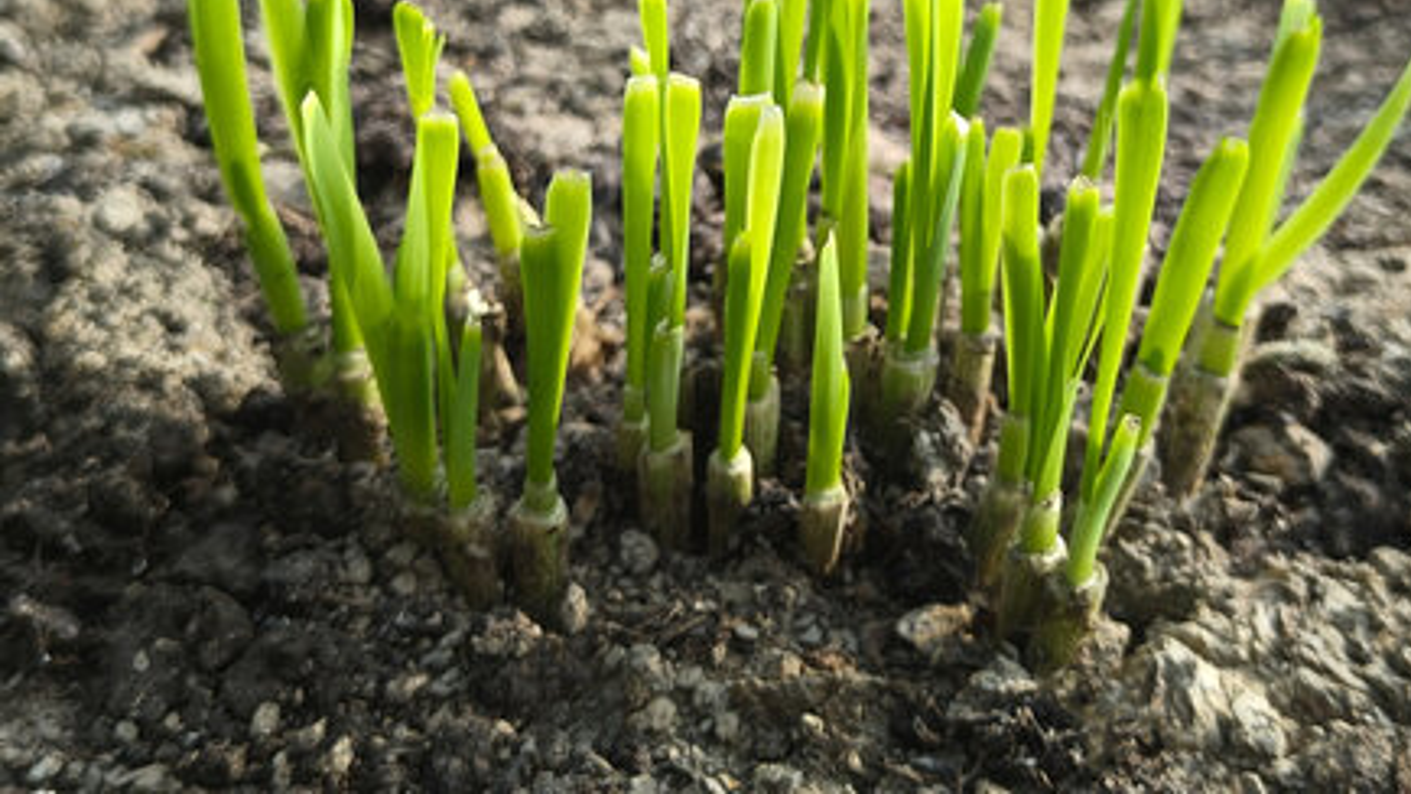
The span of the stem base in soil at column 668, row 492 from edge to edge is 0.8 centimetres.
Seen from the camera, the chive sprout at column 924, row 187 lies at a depth of 33.0 centimetres.
The estimated length of the stem base in soil at column 668, row 492 is 1.8 centimetres.
The camera is separated from the stem base in soil at column 668, row 492 by 34.8 centimetres.
